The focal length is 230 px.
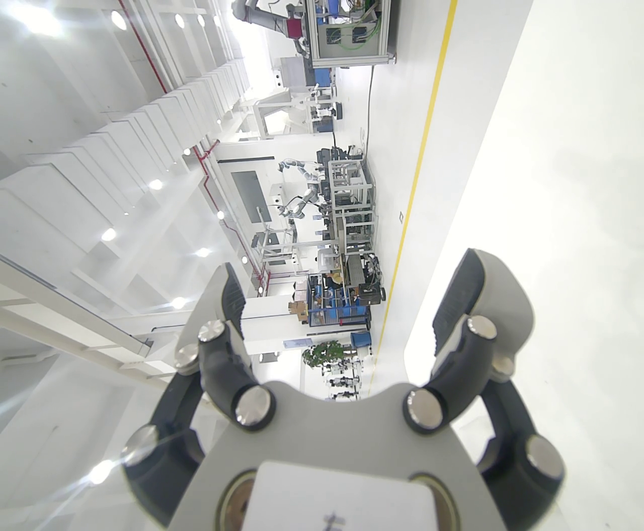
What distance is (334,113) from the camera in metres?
6.052

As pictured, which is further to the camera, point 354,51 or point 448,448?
point 354,51

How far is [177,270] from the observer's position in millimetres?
5355

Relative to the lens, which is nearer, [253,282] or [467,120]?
[467,120]

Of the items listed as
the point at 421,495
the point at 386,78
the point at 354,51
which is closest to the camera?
the point at 421,495

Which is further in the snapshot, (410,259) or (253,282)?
(253,282)

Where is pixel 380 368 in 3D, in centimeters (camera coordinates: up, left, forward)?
(-266.5, -86.4, 494.9)

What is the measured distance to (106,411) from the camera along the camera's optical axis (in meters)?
3.941

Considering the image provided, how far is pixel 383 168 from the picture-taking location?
3.372 m

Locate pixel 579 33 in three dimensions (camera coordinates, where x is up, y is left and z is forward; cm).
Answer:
(18.4, -20.5, 19.0)

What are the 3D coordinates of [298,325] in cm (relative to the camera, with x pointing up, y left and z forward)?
(-193.4, 107.4, 558.7)

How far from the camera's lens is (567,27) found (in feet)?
0.654

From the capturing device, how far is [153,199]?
4.430m

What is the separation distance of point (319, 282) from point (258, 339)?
2006 mm

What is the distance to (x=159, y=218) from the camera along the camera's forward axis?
4356 mm

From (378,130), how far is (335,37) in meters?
1.349

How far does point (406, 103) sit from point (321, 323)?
15.555ft

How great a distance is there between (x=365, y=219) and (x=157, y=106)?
13.725ft

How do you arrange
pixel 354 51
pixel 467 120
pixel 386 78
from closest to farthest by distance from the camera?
pixel 467 120, pixel 354 51, pixel 386 78

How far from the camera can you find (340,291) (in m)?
5.314

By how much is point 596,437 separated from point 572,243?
7.04 inches

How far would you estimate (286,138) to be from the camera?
19.792 feet

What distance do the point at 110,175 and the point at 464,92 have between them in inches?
178.66
